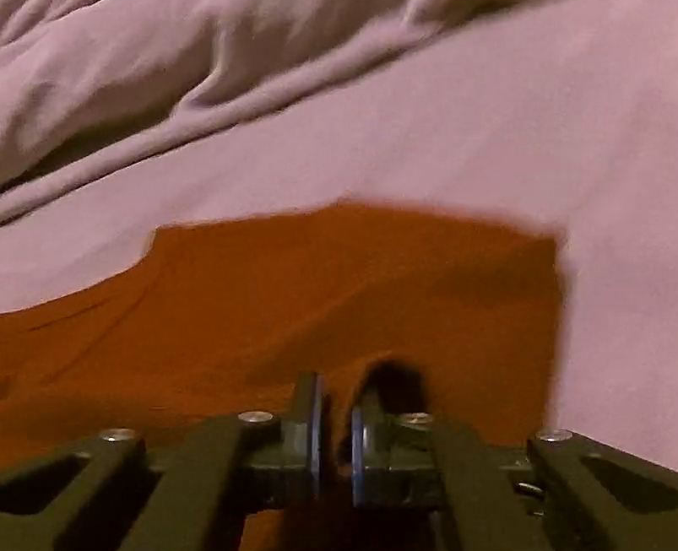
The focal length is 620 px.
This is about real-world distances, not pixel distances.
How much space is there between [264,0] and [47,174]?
0.230 meters

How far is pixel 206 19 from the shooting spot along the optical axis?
16.46 inches

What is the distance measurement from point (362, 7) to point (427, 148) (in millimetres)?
167

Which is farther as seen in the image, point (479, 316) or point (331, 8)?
point (331, 8)

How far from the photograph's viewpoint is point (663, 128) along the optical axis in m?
0.247

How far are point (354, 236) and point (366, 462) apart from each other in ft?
0.516

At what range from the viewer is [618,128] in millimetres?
259

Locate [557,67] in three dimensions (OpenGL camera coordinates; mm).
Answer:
(122, 114, -321)

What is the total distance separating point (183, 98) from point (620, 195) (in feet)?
1.072

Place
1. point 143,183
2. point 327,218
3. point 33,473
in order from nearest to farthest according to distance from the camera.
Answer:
point 33,473, point 327,218, point 143,183

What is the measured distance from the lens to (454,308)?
0.645ft

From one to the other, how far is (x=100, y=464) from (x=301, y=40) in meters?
0.394

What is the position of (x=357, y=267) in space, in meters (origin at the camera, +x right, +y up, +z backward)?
(0.007, 0.003, -0.232)

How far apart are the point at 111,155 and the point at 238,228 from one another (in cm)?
20.9

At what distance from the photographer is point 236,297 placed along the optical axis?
265mm

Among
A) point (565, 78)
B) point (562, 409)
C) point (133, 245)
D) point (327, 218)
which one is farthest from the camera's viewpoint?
point (133, 245)

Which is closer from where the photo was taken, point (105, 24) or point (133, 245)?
point (133, 245)

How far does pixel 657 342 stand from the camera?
7.04 inches

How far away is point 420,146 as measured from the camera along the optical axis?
0.318 meters

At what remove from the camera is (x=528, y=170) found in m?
0.265

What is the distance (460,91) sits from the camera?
0.345 metres

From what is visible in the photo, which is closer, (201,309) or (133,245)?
(201,309)

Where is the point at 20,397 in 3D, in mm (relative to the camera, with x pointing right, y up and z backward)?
(-136, -54, -242)
